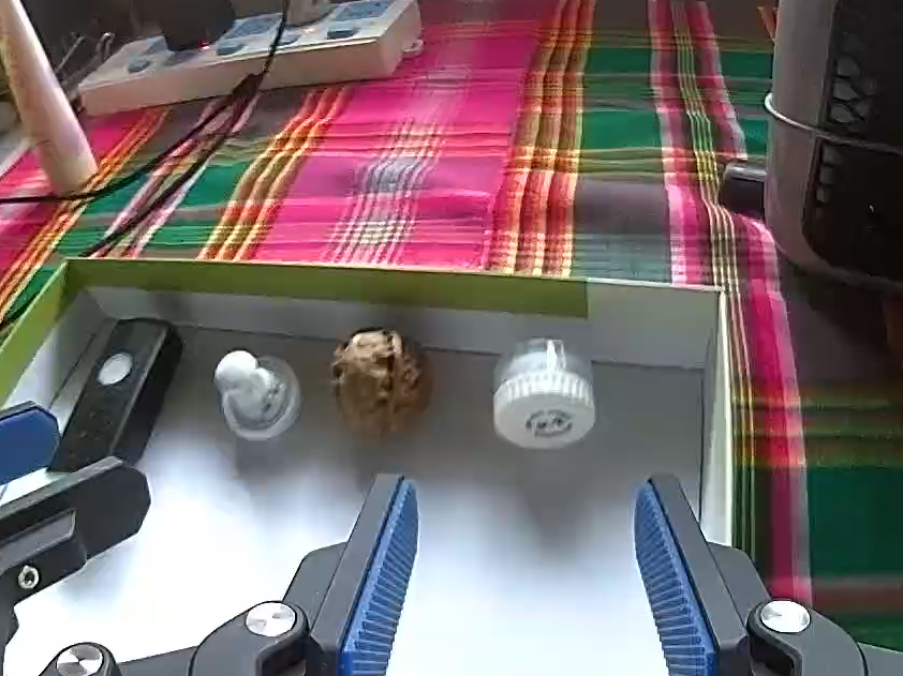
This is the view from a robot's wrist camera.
1. With respect to the picture, does the black remote-like bar at (118, 402) head down or up to reach the white power strip at (252, 54)?
Up
2. For a robot that picked up the white power strip at (252, 54), which way would it carry it to reach the white ribbed cap at (544, 407), left or right in the frame?
Right
3. The brown wrinkled walnut at (381, 380) stays put; to reach it, must the white power strip at (252, 54) move farther from the camera or closer to it?
Closer
4. For a robot that picked up the brown wrinkled walnut at (381, 380), which way would it carry it to reach the black remote-like bar at (118, 402), left or right in the frame?
Left
5. Find the pale tube at (38, 91) in the image. Is the small white knob at (254, 393) to the right or left of it?
Right
6. Assuming the white power strip at (252, 54) stays put, should the brown wrinkled walnut at (381, 380) be carried down or up in the picture to reach it?
Up
